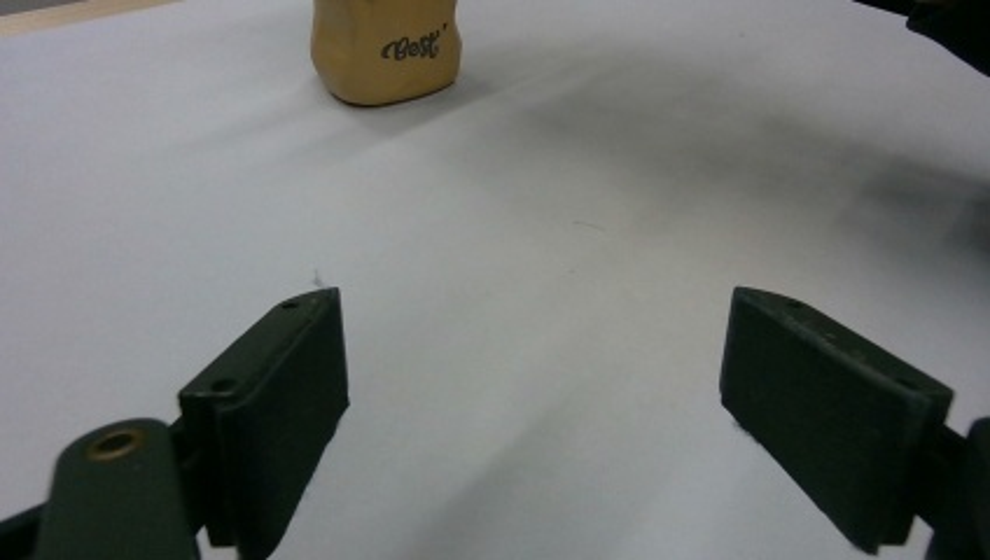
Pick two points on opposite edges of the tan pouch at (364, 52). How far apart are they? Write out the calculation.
Actual size ≈ 8.0 cm
Endpoints: (311, 52), (458, 52)
Size in the image = 458 - 311 = 147 px
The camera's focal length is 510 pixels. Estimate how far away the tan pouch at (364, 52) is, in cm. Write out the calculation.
Depth = focal length · actual size / size in the image = 510 · 8.0 / 147 = 27.8 cm
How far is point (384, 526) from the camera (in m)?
0.142
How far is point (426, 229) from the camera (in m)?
0.223
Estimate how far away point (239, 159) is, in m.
0.247
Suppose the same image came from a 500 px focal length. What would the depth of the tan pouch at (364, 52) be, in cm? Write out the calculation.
Depth = focal length · actual size / size in the image = 500 · 8.0 / 147 = 27.2 cm
